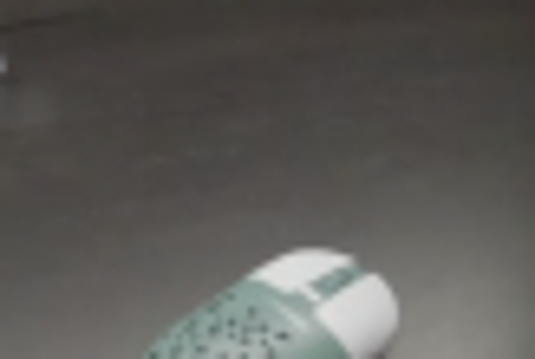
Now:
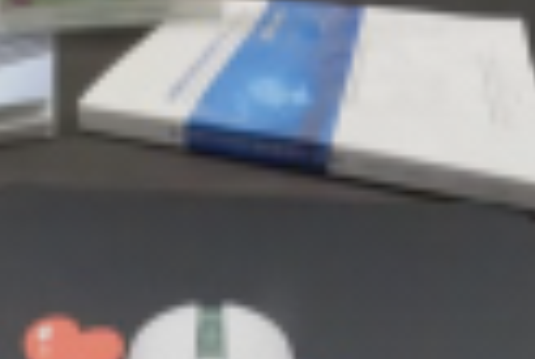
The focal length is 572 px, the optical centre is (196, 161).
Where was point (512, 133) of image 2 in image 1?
out of view
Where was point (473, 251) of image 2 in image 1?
out of view
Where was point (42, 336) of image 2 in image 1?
out of view
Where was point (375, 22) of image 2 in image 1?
out of view
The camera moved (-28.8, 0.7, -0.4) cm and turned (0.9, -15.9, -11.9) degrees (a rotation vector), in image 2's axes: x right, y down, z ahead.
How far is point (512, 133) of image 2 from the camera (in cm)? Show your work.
Same point in image 1: out of view, so can't triangulate
Estimated depth ≈ 30.9 cm
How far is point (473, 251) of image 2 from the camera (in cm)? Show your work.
Same point in image 1: out of view, so can't triangulate
Estimated depth ≈ 25.6 cm
